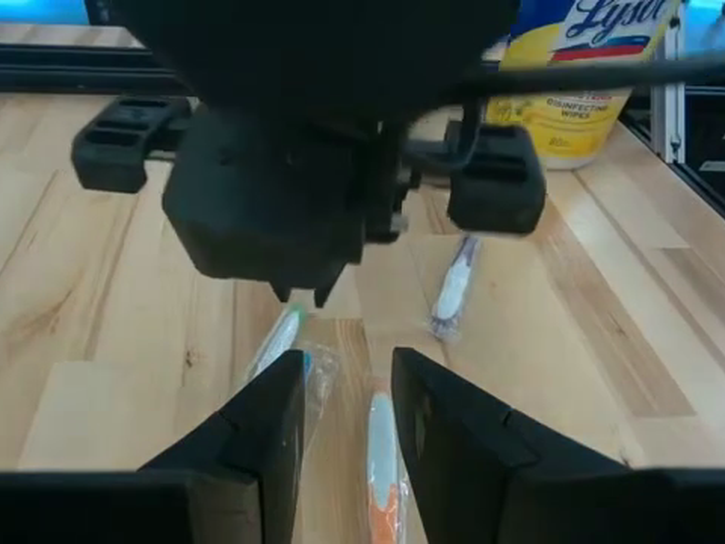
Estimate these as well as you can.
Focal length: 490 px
[INFO] the yellow Lysol tub at column 568, row 30 fingertip range: 37.0 cm
